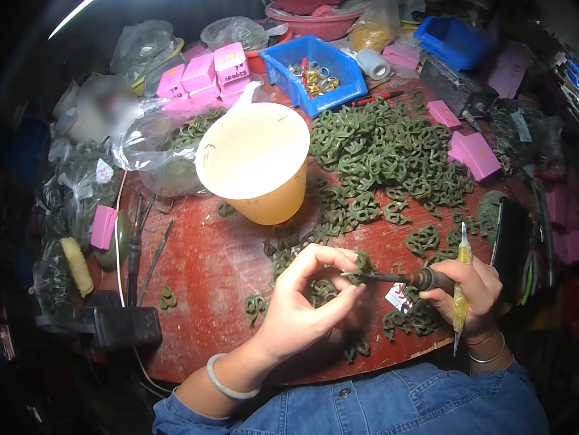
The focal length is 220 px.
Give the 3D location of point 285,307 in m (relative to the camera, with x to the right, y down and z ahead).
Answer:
(-0.005, 0.080, 0.188)

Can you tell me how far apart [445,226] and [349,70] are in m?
0.308

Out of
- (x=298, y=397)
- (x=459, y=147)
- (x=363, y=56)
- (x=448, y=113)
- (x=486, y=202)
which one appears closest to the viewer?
(x=298, y=397)

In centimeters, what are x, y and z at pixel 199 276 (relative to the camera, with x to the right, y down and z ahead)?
(-13.1, 8.2, 29.5)

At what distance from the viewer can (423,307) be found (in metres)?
0.231

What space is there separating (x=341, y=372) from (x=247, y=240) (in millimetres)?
220

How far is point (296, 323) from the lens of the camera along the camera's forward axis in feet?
0.590

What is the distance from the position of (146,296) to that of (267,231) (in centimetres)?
23.3

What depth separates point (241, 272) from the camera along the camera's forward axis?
0.292 meters

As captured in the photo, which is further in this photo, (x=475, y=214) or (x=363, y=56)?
(x=363, y=56)

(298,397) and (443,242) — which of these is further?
(443,242)

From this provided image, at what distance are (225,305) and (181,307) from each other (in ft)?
0.245

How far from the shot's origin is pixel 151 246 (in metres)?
0.319

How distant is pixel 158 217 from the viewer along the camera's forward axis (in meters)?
0.334

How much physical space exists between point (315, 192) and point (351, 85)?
203 mm

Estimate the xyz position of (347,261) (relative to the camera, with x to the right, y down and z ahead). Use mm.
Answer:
(55, 41, 203)

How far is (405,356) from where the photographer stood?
22.7cm

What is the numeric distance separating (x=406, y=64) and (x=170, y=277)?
2.190 ft

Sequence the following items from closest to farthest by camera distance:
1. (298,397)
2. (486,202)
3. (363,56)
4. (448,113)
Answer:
(298,397)
(486,202)
(448,113)
(363,56)

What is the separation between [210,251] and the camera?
306 millimetres

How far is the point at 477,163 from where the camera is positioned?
0.847 feet

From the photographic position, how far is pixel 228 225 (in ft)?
1.029

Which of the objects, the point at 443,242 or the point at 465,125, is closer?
the point at 443,242
